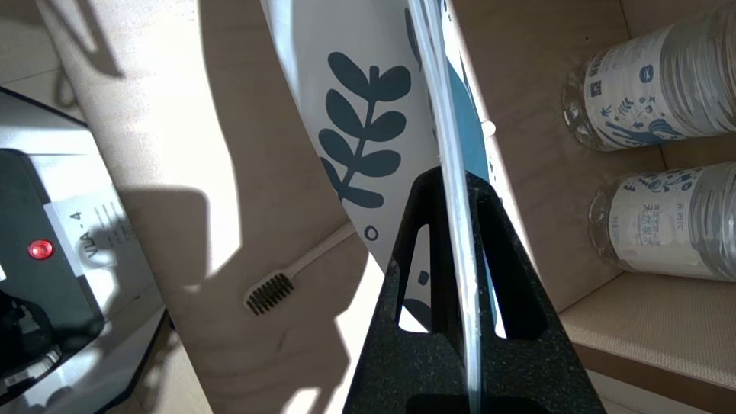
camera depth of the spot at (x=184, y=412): 0.944 m
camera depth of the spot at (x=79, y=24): 0.237 m
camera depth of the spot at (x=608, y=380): 0.267 m
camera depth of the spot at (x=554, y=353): 0.073 m
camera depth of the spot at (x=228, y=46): 0.252 m
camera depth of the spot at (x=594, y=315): 0.305 m
